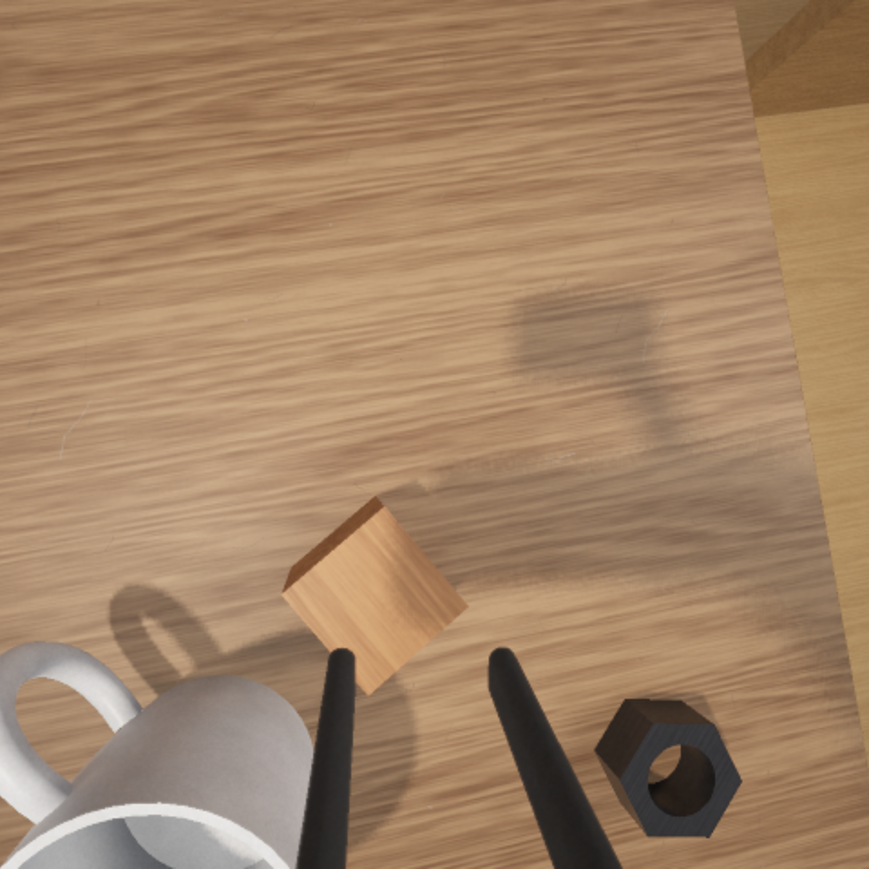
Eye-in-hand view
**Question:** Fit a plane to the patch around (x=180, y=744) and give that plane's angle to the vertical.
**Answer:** 1°

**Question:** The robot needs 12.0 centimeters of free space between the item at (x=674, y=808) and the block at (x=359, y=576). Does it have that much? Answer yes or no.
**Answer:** No

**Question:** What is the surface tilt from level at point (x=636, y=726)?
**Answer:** 90°

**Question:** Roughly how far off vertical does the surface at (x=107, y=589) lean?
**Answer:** 90°

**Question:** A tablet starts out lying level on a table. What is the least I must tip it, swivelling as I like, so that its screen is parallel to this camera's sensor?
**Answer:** 10°

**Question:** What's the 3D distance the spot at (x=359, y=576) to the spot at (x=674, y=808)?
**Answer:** 14.4 centimeters

